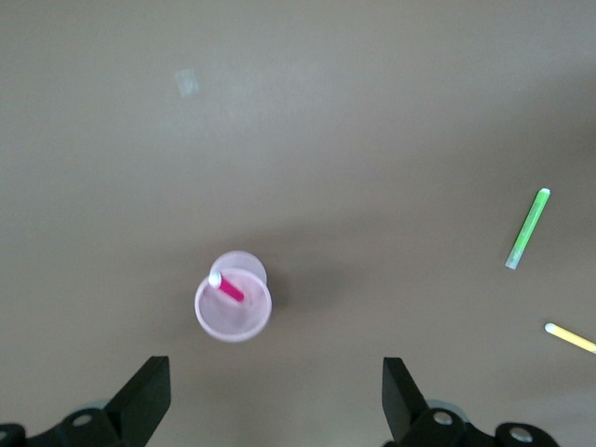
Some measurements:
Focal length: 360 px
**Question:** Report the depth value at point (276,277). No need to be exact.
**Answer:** Depth: 21 in.

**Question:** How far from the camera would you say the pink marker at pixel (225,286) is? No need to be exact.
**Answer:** I'd estimate 18 in.

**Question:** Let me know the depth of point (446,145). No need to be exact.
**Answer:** It's about 20 in away.

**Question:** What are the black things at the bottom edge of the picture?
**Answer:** The gripper's fingers

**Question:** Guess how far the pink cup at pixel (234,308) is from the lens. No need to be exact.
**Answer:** I'd estimate 19 in.

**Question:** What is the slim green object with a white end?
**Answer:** It looks like a green marker.

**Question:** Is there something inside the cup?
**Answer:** Yes, there is.

